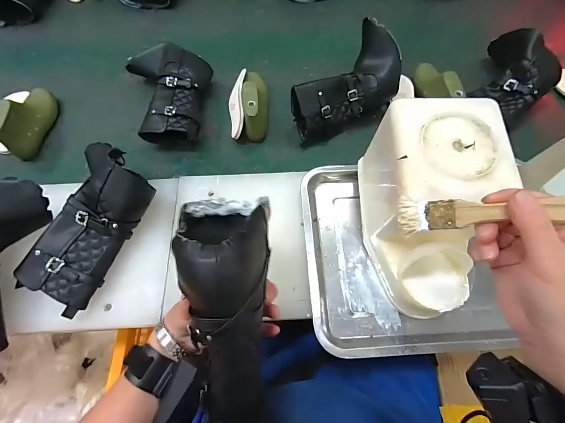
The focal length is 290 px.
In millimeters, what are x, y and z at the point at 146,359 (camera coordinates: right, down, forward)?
(-144, 156, 309)

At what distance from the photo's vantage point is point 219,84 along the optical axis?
658 millimetres

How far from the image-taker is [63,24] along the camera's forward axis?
0.811 m

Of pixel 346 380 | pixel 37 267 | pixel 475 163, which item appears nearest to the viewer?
pixel 475 163

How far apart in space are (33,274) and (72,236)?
0.068 m

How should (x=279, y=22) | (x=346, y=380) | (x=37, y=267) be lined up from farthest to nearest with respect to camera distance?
(x=279, y=22), (x=346, y=380), (x=37, y=267)

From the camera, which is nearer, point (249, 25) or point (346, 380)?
point (346, 380)

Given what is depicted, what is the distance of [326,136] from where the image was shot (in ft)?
1.961

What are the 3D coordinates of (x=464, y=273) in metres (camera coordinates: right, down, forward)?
(0.233, 0.080, 0.376)

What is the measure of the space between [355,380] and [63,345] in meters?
0.724

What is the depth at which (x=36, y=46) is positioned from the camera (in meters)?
0.763

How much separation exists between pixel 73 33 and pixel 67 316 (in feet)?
2.564

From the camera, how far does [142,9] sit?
0.814 meters

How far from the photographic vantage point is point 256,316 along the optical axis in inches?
10.36

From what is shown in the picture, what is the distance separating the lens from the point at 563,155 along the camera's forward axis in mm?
351

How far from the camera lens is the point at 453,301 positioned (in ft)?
1.213

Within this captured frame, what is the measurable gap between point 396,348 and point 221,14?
0.905m

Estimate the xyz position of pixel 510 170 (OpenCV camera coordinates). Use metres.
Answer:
(0.242, -0.043, 0.311)

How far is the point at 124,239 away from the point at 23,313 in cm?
16.5

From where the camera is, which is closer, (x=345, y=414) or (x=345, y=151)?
(x=345, y=414)

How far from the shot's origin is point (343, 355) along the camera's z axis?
14.63 inches

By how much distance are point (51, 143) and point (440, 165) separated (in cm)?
73.7

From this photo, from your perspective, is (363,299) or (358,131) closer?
(363,299)
